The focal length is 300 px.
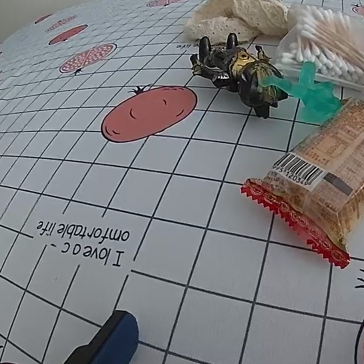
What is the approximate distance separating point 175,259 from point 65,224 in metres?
0.073

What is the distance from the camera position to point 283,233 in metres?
0.128

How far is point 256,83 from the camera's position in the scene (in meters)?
0.160

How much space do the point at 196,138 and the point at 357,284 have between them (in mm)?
123

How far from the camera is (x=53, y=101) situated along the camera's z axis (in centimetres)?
27.5

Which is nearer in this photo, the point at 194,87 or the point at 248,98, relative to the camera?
the point at 248,98

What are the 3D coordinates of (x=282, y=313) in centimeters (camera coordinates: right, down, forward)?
(3.8, 5.1, 10.5)

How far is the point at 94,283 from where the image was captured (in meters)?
0.135

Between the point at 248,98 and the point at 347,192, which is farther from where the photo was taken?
the point at 248,98

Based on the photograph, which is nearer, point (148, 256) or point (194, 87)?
point (148, 256)

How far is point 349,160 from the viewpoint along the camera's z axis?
11.7 centimetres

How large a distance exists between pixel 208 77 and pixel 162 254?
12.6 cm

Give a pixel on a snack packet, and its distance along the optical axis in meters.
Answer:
(332, 180), 0.110 meters

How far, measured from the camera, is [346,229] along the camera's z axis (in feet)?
0.360

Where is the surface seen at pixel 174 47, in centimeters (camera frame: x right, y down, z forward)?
(-1.5, -13.8, 29.2)

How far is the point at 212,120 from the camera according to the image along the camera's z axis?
19.4 cm

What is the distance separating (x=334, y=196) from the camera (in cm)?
10.6

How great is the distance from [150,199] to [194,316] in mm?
68
